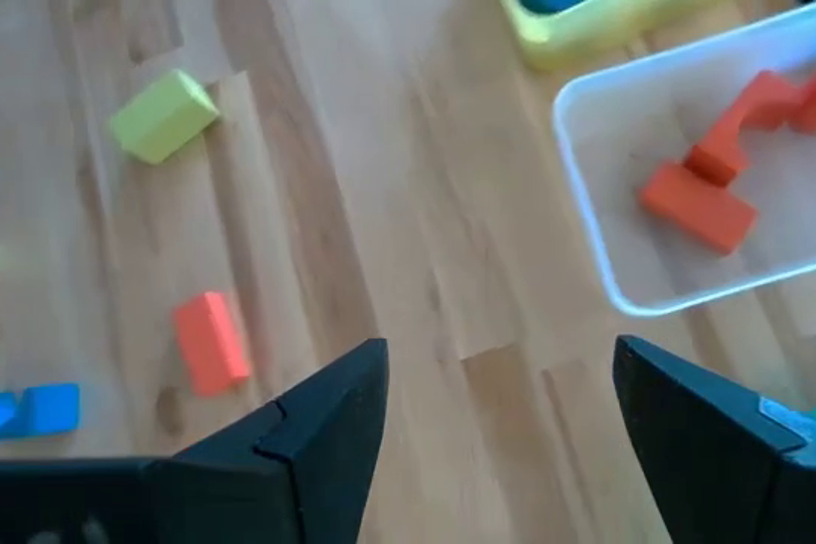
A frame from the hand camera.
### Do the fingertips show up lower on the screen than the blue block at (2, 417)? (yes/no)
No

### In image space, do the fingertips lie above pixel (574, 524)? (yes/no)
Yes

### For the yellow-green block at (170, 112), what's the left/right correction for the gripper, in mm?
208 mm to the left

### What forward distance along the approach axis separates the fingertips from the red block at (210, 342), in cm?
17.9 cm

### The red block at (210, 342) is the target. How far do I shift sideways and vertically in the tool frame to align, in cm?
17.0 cm to the left / 9.5 cm down

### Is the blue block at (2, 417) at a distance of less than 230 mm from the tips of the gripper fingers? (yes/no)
No

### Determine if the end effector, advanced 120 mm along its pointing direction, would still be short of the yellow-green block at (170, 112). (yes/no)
Yes

